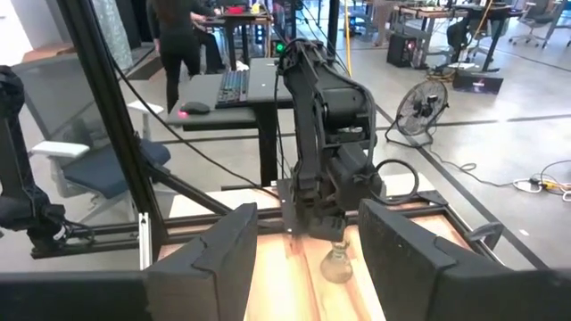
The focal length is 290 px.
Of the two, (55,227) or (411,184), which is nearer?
(55,227)

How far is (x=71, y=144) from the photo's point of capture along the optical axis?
1.478 meters

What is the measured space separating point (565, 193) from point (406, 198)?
2.190 metres

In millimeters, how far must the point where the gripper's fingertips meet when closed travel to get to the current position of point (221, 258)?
51

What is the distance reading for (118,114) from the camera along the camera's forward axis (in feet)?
1.665

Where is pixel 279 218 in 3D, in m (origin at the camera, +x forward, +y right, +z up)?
(0.760, -0.009, -0.147)

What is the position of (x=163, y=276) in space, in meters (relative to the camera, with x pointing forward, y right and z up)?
(0.040, -0.017, -0.016)

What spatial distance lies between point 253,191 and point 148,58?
579.7cm

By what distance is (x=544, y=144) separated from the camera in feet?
8.961

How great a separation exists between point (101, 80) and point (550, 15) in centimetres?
787.3

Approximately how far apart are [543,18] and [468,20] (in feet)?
9.281

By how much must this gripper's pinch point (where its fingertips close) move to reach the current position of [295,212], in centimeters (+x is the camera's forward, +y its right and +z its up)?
(61.8, 2.1, -10.9)

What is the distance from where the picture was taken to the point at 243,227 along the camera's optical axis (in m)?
0.080

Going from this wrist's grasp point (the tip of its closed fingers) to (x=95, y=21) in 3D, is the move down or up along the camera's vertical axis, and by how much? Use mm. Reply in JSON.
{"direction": "up", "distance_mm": 230}

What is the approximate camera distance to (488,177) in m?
2.309

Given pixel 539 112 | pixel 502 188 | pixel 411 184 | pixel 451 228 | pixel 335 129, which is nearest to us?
pixel 335 129

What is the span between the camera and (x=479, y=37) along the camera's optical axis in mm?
4534

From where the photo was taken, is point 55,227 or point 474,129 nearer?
point 55,227

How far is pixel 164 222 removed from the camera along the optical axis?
0.715 meters

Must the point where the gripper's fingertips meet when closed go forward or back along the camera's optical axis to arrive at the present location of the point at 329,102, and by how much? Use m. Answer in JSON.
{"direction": "forward", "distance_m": 0.280}

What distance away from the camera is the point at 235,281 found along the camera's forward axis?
0.244ft

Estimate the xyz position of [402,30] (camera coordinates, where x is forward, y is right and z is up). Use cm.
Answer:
(497.1, 207.6, 227.6)

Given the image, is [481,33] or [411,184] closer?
[411,184]

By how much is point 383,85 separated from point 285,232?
13.001ft

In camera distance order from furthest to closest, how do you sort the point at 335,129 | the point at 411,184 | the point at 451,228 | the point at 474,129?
the point at 474,129
the point at 411,184
the point at 451,228
the point at 335,129

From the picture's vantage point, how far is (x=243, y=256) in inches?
3.17

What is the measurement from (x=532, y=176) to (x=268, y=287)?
2.688 meters
